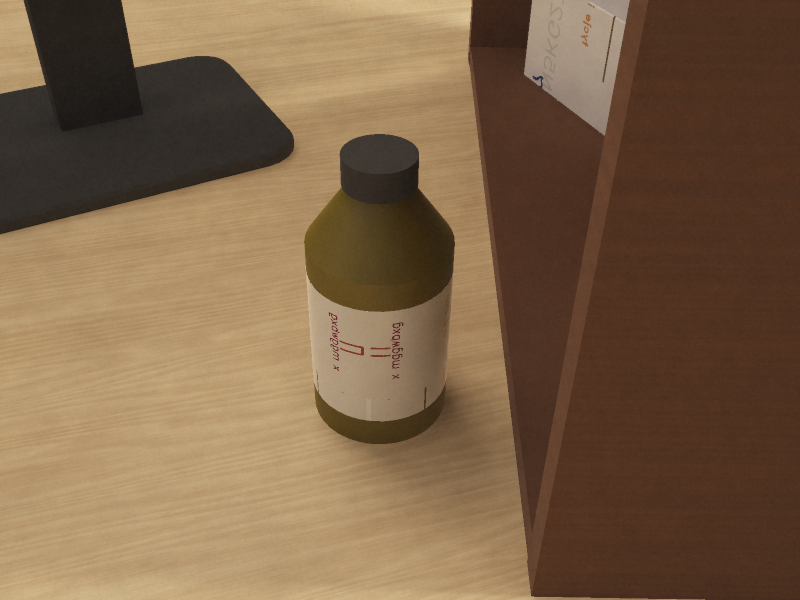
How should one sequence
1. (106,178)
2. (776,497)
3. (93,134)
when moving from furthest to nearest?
(93,134) > (106,178) > (776,497)

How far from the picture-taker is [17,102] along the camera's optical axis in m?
0.612

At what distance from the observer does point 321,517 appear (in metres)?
0.355

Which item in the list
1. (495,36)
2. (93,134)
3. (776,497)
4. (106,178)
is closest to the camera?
(776,497)

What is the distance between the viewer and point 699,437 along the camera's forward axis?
0.271m

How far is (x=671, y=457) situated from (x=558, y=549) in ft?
0.192

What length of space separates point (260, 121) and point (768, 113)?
0.442 metres

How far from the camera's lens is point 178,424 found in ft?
1.291

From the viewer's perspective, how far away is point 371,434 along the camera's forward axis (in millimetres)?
382

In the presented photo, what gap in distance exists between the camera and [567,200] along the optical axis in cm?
51.4

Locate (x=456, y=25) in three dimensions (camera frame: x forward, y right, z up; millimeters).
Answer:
(756, 49, 239)

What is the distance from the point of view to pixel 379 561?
340 millimetres

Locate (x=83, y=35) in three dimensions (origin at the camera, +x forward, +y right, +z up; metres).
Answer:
(0.551, -0.201, 0.168)

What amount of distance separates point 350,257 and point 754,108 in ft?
0.547

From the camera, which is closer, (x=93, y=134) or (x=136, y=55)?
(x=93, y=134)

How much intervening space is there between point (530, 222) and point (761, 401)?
0.249 metres

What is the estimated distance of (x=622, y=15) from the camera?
0.534m

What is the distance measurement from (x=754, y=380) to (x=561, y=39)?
0.390 meters

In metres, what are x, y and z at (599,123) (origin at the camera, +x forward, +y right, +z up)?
(0.575, 0.132, 0.117)

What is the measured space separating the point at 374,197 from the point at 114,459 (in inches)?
6.55

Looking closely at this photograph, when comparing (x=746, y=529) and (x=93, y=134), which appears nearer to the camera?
(x=746, y=529)

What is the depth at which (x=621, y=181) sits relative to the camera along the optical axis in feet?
0.697

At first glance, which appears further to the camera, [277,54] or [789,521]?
[277,54]
